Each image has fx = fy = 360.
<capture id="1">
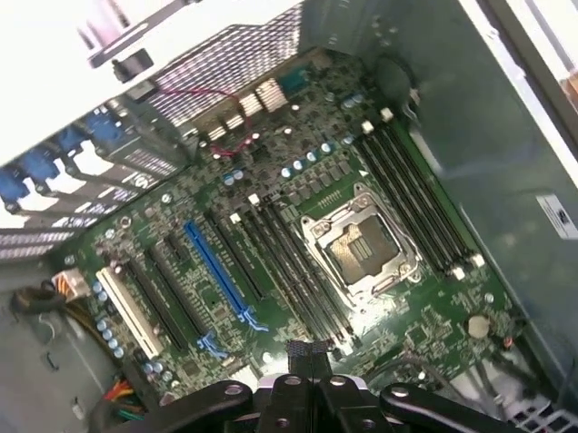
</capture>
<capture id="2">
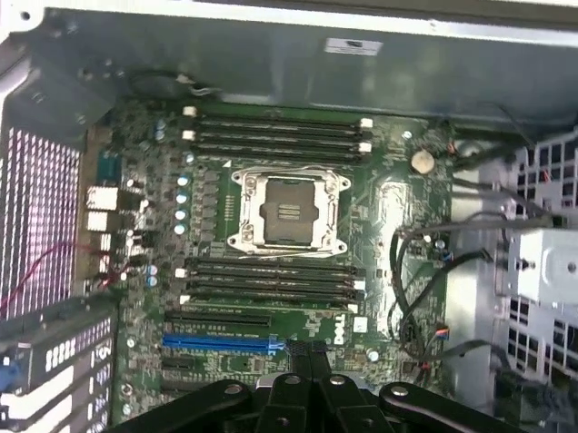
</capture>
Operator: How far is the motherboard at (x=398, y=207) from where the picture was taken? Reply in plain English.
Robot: Close to 31.8 cm.
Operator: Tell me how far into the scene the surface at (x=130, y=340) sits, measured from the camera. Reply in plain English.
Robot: The surface at (x=130, y=340) sits about 31.0 cm away.
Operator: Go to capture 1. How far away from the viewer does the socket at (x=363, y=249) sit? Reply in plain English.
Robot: 32.0 cm, roughly.
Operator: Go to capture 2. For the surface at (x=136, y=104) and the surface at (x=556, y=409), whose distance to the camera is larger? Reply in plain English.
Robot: The surface at (x=136, y=104) is the more distant one.
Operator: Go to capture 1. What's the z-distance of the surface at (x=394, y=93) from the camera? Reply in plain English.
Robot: That's 30.8 cm.
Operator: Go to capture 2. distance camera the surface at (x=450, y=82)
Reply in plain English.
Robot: Close to 24.2 cm.
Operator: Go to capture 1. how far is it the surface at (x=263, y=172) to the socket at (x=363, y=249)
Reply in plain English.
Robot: Somewhere around 11.2 cm.
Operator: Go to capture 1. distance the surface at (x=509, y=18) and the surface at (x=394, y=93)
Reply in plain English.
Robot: Straight line: 13.7 cm.
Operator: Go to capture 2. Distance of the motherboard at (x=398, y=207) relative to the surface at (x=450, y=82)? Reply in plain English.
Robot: Approximately 11.3 cm.
